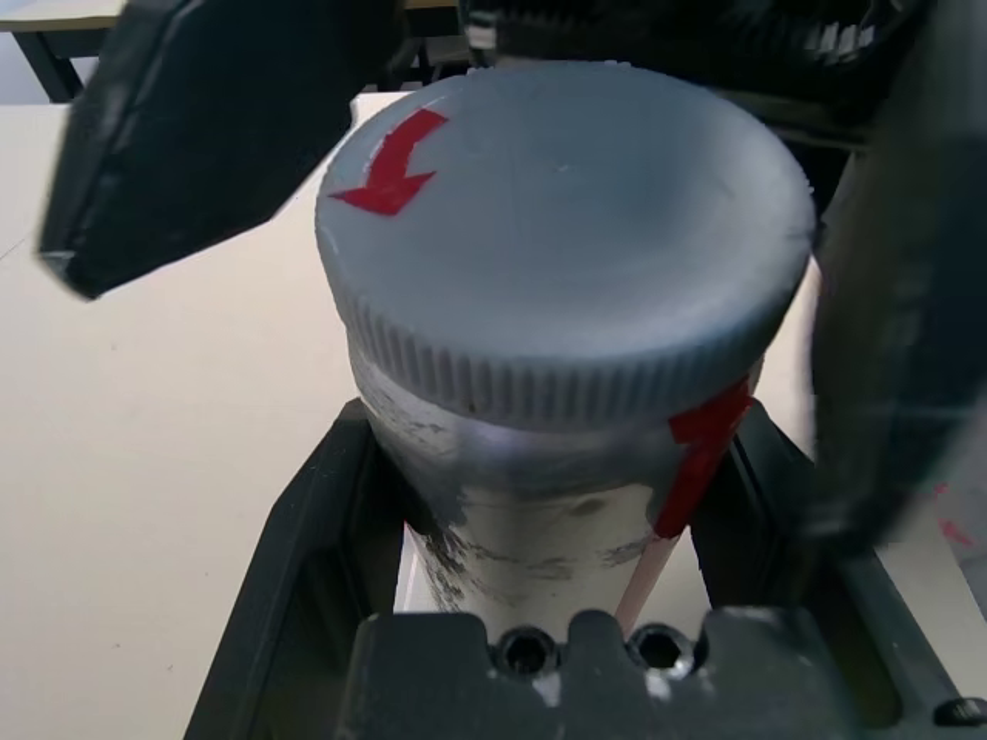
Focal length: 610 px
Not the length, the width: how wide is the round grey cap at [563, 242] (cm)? 5.6 centimeters
